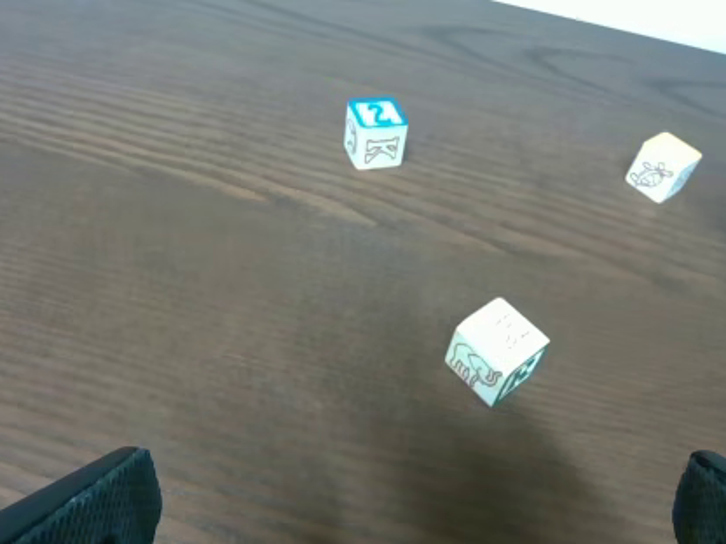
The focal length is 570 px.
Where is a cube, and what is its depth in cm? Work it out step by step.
Location: (496, 351)
Edge pixels: (465, 380), (525, 320)
Apparent size = √((525 - 465)² + (380 - 320)²) = 85 px
True size ≈ 3.7 cm
Depth = focal length × true size / apparent size = 570 × 3.7 / 85 = 24.8 cm
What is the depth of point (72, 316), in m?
0.246
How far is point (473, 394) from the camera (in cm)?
25.4
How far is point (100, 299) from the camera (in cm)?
25.5
